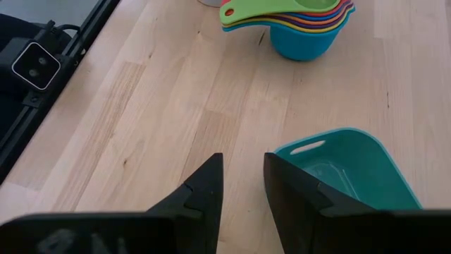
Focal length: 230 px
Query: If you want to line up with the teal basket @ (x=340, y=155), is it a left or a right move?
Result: Right
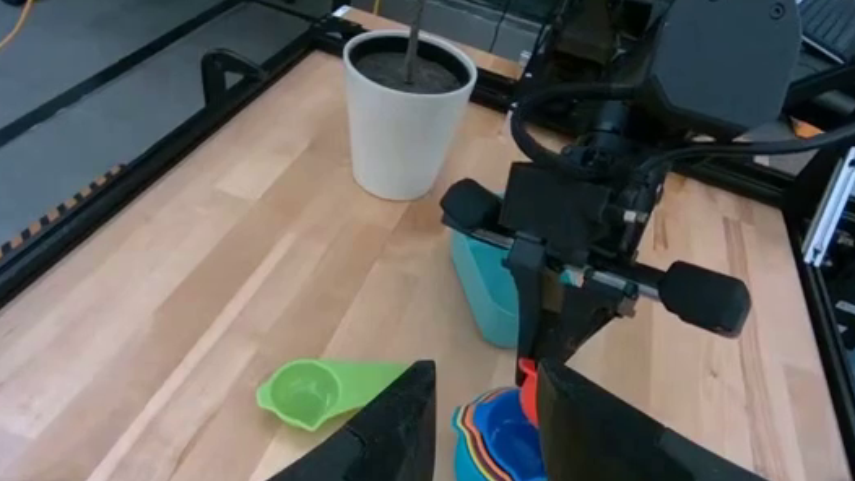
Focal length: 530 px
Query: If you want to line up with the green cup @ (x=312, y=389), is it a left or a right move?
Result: Left
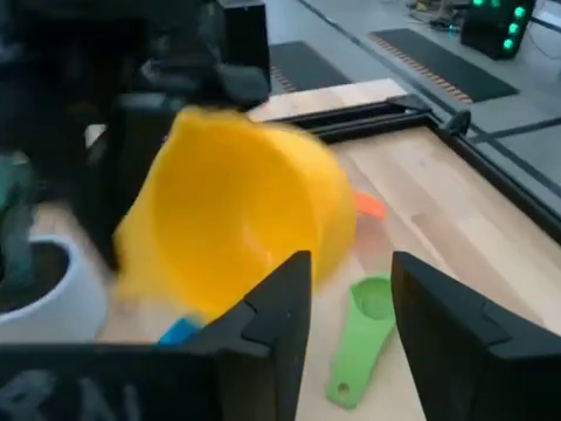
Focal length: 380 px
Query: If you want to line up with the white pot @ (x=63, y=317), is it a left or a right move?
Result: Left
